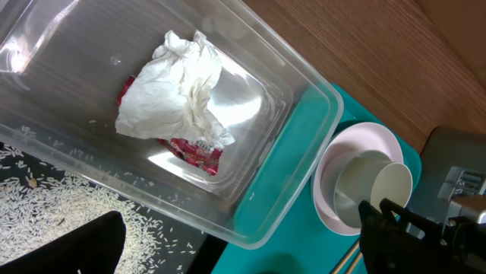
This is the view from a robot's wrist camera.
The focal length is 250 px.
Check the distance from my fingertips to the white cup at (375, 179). about 267 millimeters
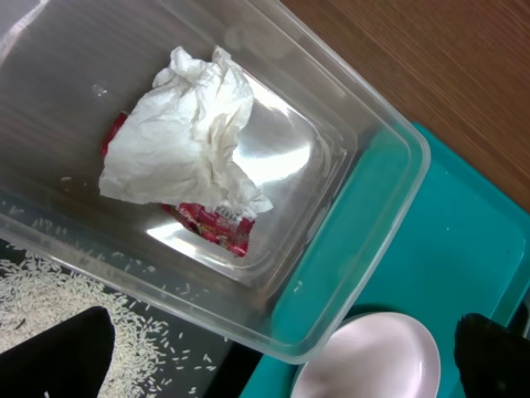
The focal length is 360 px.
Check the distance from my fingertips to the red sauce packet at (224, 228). about 188 millimeters
